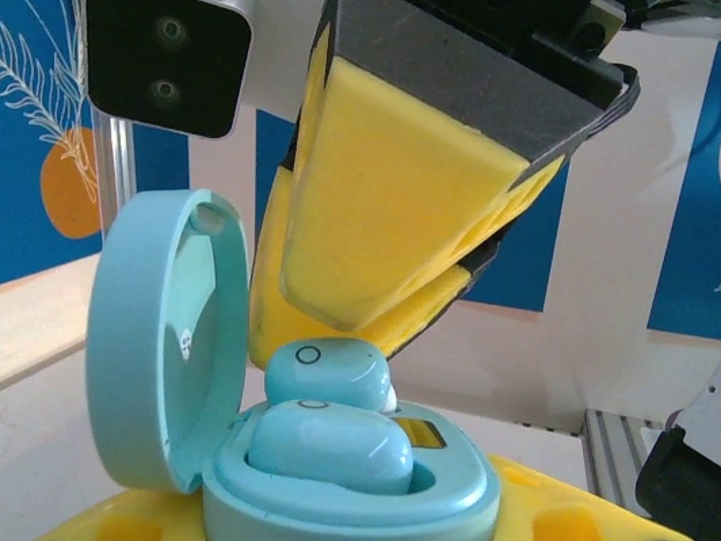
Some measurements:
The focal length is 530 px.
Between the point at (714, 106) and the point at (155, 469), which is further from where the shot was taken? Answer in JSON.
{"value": "point at (714, 106)"}

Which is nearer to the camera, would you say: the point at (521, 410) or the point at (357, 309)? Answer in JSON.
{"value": "point at (357, 309)"}

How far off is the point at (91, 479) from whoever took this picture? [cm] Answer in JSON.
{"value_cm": 51.2}

